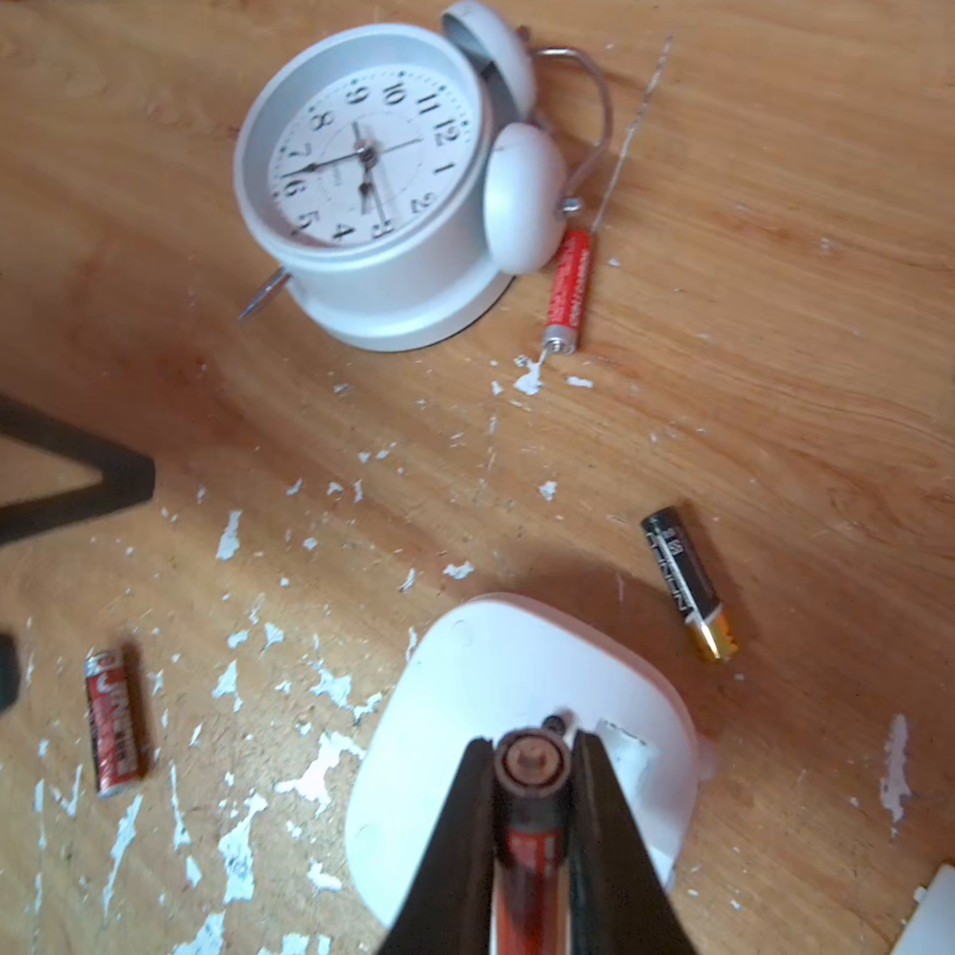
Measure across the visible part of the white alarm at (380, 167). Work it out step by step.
Real size ≈ 13.3 cm
Edges: (251, 109), (556, 248)
Size in pixels = √((556 - 251)² + (248 - 109)²) = 335 px
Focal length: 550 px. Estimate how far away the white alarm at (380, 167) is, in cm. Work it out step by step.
Depth = focal length · real size / size in pixels = 550 · 13.3 / 335 = 21.8 cm
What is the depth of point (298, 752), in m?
0.202
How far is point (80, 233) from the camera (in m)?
0.293
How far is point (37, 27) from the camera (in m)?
0.350
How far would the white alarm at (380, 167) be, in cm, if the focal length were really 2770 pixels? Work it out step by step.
Depth = focal length · real size / size in pixels = 2770 · 13.3 / 335 = 110.0 cm
